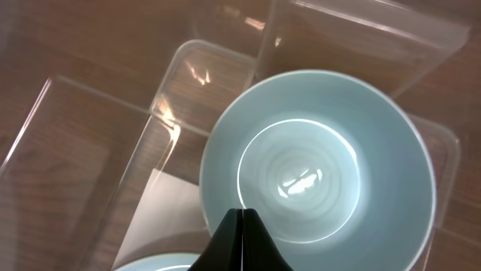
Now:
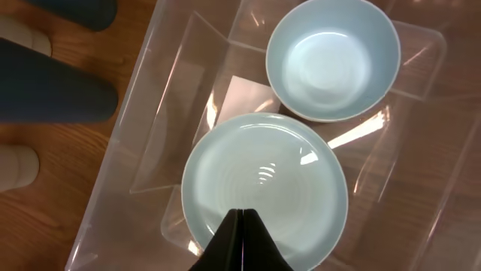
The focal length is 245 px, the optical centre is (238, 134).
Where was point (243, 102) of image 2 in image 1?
[167, 213]
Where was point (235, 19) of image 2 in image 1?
[164, 82]
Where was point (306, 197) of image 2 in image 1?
out of view
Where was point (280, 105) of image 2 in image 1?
hidden
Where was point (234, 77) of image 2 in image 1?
[155, 172]
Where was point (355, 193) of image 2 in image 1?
out of view
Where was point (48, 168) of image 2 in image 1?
out of view
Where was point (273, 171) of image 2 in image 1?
out of view
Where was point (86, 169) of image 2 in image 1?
out of view
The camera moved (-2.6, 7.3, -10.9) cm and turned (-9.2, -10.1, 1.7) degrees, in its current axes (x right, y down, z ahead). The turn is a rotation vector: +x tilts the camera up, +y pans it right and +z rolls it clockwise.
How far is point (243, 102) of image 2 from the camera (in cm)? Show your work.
Same point in image 1: (167, 213)
Lens distortion: small
With the camera's turn undone = (167, 213) rotated by (9.2, 10.1, -1.7) degrees = (215, 171)
Shift in y = 171 − 102 = 69 px
Pixels from centre = 171 − 134 = 37 px
Depth = (focal length × move down − pixels from centre × move ahead) ÷ shift = (245 × 7.3 − 37 × (-10.9)) ÷ 69 = (1788.5 − (-403.3)) ÷ 69 = 2191.8 ÷ 69 = 31.8 cm
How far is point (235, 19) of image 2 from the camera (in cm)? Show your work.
Same point in image 1: (164, 82)
Lens distortion: small
With the camera's turn undone = (164, 82) rotated by (9.2, 10.1, -1.7) degrees = (205, 43)
Shift in x = 205 − 235 = -30 px
Pixels from centre = 205 − 238 = -33 px
Depth = (focal length × move right − pixels from centre × move ahead) ÷ shift = (245 × (-2.6) − (-33) × (-10.9)) ÷ (-30) = (-637 − 359.7) ÷ (-30) = -996.7 ÷ (-30) = 33.2 cm
